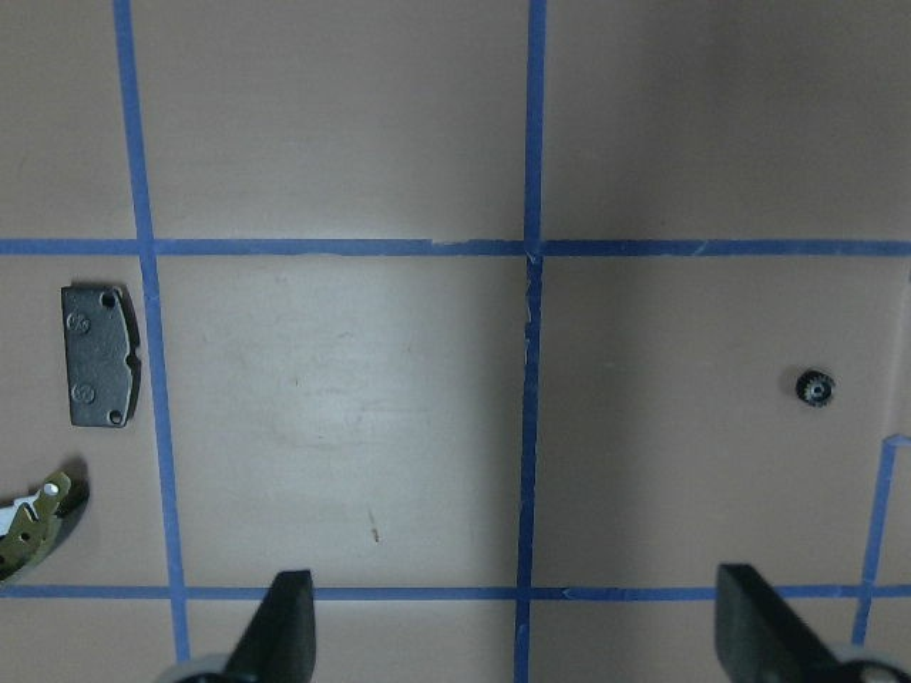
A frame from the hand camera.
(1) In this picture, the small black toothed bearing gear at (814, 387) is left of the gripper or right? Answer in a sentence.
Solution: From the hand's current position, the small black toothed bearing gear at (814, 387) is to the right.
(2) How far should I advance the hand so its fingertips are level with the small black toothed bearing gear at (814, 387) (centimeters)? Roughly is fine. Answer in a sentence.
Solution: Projected onto the approach axis, the distance from the fingertips to the small black toothed bearing gear at (814, 387) comes to 27 centimeters.
